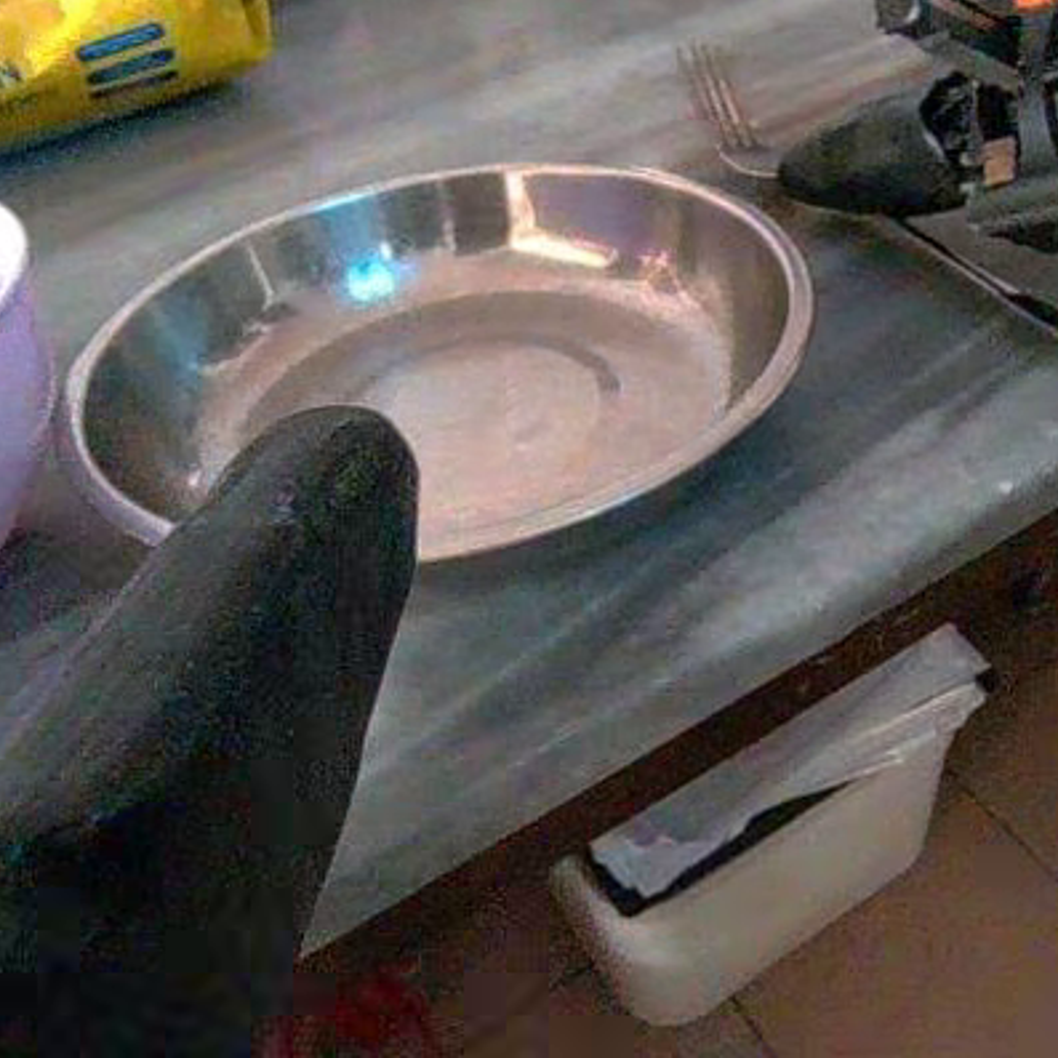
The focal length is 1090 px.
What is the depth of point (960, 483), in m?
0.219
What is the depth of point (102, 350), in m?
0.224
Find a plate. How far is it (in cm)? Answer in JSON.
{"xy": [449, 337], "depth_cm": 26.9}
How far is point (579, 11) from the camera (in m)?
0.511
